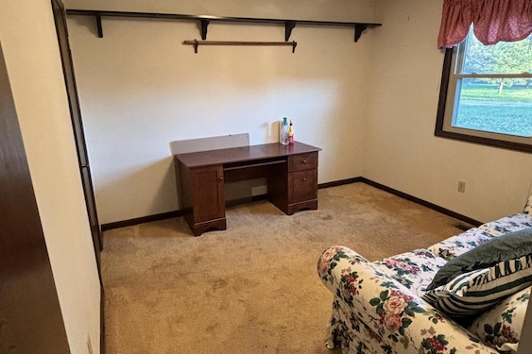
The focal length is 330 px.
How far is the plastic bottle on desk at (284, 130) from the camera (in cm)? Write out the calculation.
Edges: (284, 117), (284, 144)
True size ≈ 33.0 cm
Size in pixels = 144 − 117 = 27 px
Depth = focal length × true size / size in pixels = 330 × 33.0 / 27 = 403.3 cm
